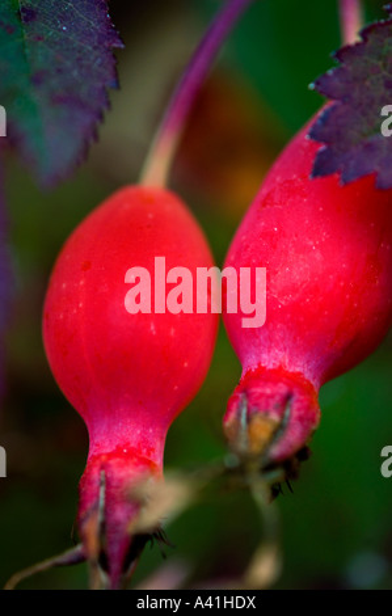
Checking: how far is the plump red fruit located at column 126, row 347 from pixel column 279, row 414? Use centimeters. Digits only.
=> 1.2
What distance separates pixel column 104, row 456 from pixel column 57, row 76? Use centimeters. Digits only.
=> 2.8
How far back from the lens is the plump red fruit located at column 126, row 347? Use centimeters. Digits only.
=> 9.3
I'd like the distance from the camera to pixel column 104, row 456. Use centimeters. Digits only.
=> 9.3
